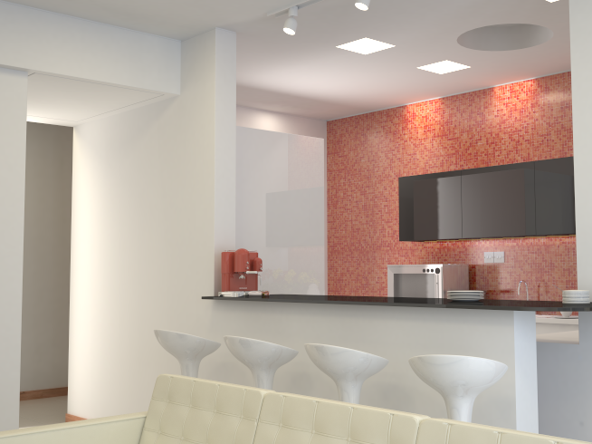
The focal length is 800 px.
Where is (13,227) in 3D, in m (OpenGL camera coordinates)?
(-1.90, -0.04, -5.48)

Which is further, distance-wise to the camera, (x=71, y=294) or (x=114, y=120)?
(x=71, y=294)

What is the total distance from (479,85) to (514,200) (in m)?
1.32

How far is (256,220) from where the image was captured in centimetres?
634

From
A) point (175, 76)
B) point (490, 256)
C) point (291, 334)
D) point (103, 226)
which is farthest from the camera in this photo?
point (490, 256)

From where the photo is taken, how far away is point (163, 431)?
352 centimetres

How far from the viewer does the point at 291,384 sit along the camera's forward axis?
5139mm

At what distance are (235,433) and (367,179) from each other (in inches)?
241

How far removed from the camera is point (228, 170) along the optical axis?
19.6 feet

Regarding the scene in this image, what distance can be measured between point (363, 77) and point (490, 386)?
439 centimetres

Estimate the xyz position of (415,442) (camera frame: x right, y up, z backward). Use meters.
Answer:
(0.37, -0.69, -2.49)

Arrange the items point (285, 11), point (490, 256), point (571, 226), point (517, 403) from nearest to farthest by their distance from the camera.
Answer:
point (517, 403)
point (285, 11)
point (571, 226)
point (490, 256)

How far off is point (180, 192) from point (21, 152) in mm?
1218

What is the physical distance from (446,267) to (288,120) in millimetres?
2723

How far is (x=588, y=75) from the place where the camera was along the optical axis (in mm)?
4309

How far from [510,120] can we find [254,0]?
3283mm

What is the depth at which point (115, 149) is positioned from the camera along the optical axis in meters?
7.05

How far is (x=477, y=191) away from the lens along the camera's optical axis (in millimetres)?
7447

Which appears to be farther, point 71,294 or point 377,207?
point 377,207

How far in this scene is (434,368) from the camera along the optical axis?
3547 millimetres

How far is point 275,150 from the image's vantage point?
650 cm

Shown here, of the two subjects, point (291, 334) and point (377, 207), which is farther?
point (377, 207)

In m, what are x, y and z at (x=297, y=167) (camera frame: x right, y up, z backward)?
(0.01, 0.45, -6.64)
